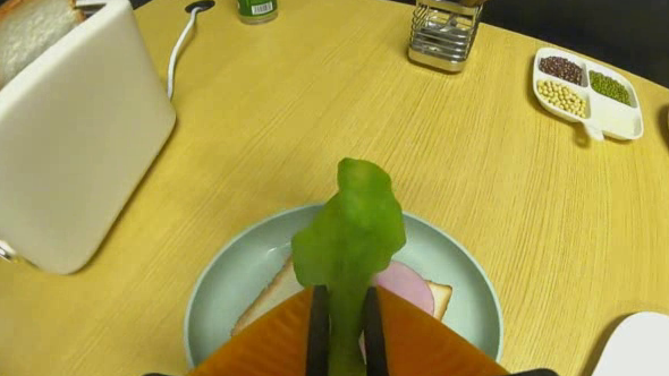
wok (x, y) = Not in this picture.
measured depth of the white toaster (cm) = 19.3
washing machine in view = No.
